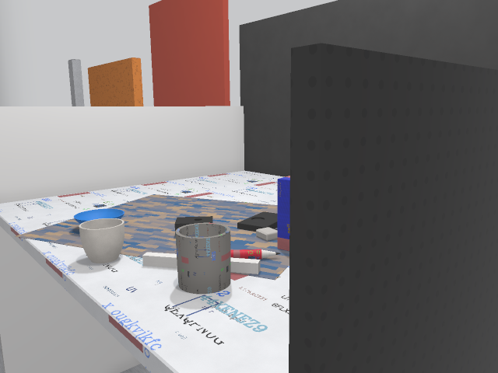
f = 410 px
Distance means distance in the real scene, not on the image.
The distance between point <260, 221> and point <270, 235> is 4 in.
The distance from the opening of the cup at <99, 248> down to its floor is 2 in.
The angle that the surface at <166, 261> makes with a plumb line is 1°.
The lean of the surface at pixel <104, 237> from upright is 3°.
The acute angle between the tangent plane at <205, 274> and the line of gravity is 1°.
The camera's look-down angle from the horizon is 10°.
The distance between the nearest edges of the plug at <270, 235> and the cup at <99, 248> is 10 in.
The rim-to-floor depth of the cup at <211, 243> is 3 in.
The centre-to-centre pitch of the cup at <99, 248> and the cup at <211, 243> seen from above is 8 in.
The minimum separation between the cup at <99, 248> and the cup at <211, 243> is 5 in.
